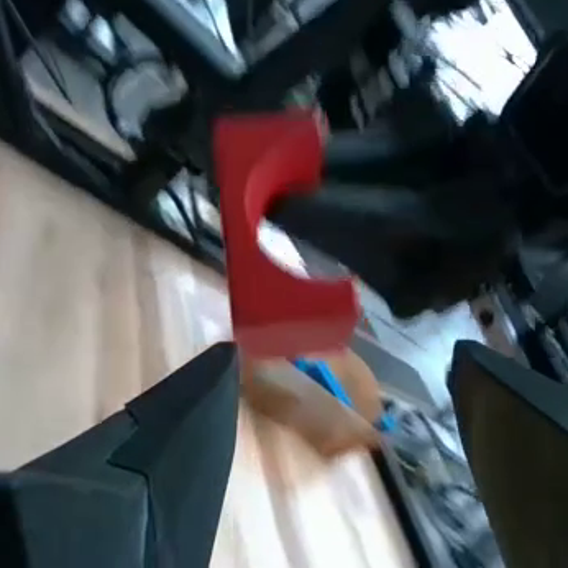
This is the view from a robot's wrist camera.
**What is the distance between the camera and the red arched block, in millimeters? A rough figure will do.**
121 millimeters

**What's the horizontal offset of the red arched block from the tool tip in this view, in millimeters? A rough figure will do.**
Left by 10 millimeters

